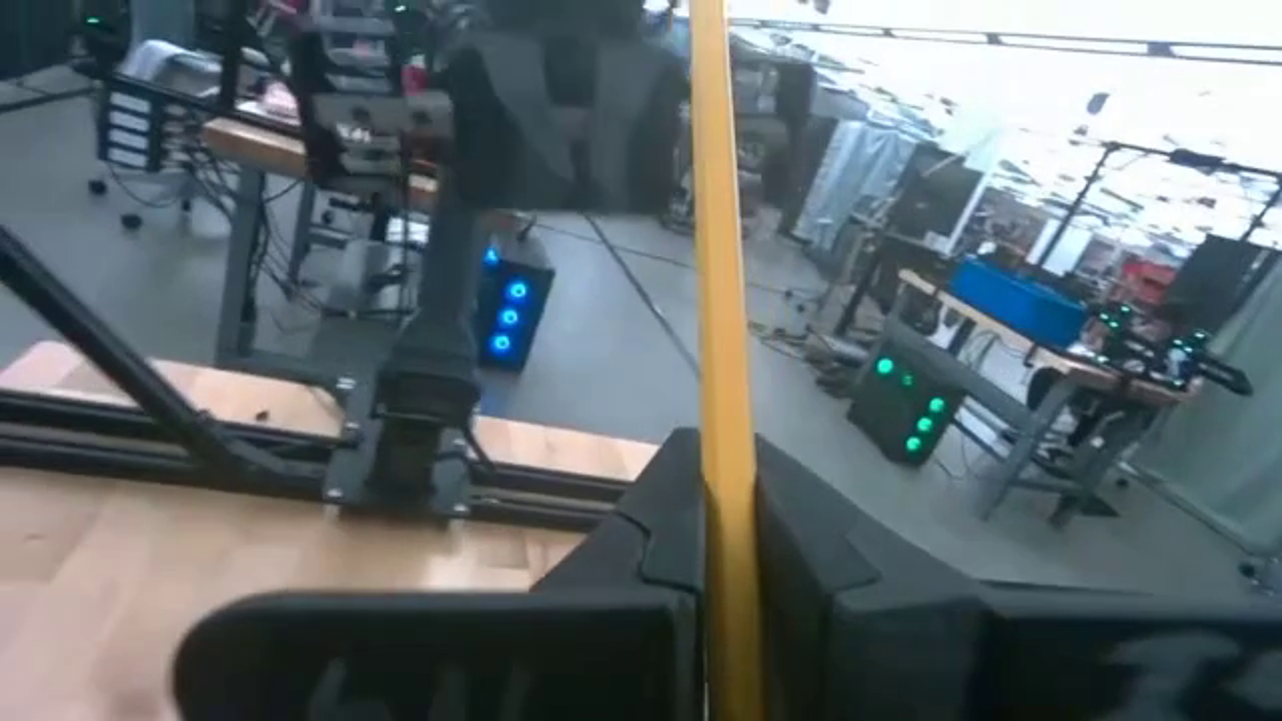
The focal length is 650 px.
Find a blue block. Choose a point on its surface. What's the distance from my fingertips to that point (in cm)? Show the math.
Where the fingertips would meet: at (702, 465), depth ≈ 10.9 cm
Blue block: at (1016, 301), depth ≈ 318.3 cm
Forward = object depth − fingertip depth = 318.3 − 10.9 = 307.4 cm
Right of the fingertips ≈ 184.8 cm
Down from the fingertips ≈ -28.2 cm
Distance = √(forward² + right² + down²) = √(307.4² + 184.8² + (-28.2)²) = 359.8 cm
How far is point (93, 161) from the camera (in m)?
3.085
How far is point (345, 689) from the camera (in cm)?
3.6
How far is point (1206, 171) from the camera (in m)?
3.975
